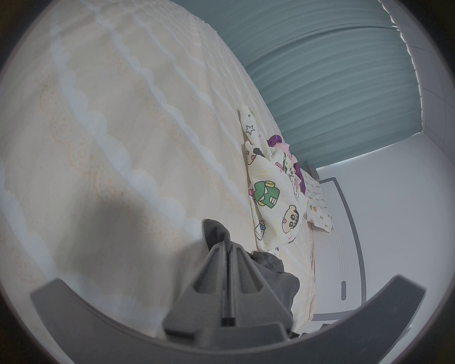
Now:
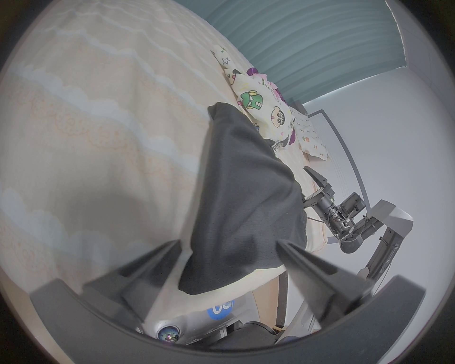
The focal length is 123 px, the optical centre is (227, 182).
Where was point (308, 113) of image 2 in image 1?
[320, 179]
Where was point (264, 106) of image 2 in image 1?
[278, 204]
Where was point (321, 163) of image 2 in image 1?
[324, 235]
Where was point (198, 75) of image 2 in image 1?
[205, 157]
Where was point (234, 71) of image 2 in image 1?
[255, 150]
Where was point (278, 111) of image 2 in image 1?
[293, 212]
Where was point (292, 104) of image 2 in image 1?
[305, 167]
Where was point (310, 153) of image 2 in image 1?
[315, 223]
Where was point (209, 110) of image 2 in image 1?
[201, 229]
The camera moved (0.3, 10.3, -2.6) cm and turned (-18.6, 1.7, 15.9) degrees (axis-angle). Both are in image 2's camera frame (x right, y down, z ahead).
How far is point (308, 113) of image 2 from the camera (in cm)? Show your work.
In image 1: (320, 179)
Lens distortion: too large to triangulate
Depth: about 131.4 cm
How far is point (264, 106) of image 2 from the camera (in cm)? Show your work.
In image 1: (278, 204)
Lens distortion: too large to triangulate
Depth: about 22.0 cm
